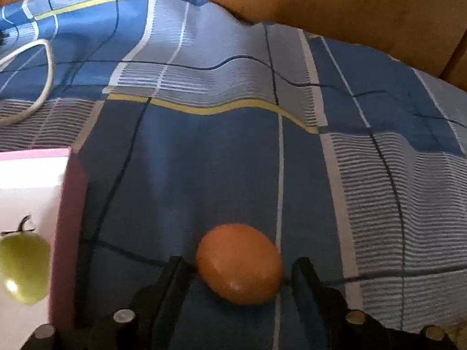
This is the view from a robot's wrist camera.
1. If someone said the orange fruit at (240,264) is to the right of the green fruit at (21,267) in this photo, would they be wrong?
no
2. In a horizontally mirrored copy of this shot, the green fruit at (21,267) sits on which side of the orange fruit at (240,264), right or left?
right
